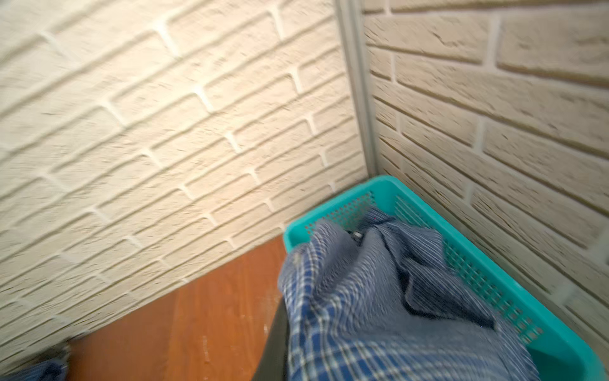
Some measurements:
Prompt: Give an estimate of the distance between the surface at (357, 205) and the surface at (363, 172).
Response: 13 cm.

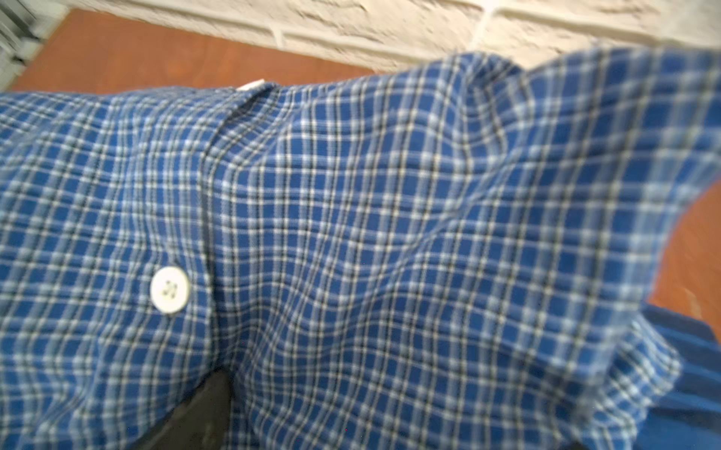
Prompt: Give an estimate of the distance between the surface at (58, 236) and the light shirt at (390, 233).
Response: 11 cm.

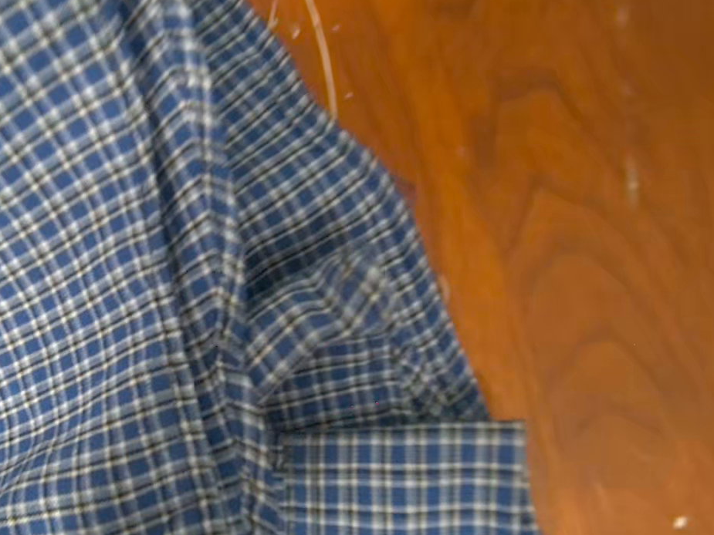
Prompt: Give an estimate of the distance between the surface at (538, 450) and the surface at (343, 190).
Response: 7 cm.

